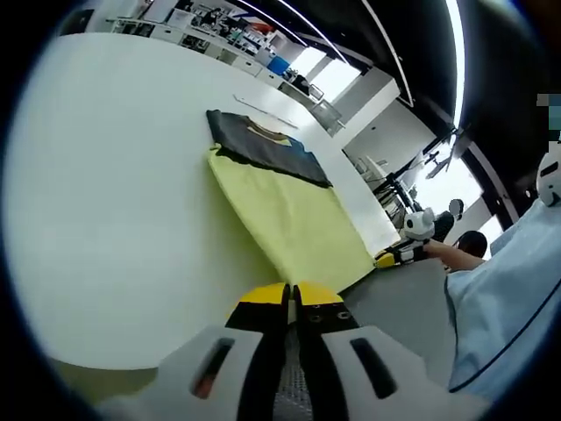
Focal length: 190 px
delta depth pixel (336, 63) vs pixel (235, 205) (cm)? roughly 432.5 centimeters
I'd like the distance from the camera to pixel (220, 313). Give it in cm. roughly 14.3 centimeters
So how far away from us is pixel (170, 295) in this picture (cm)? roughly 12.3 centimeters
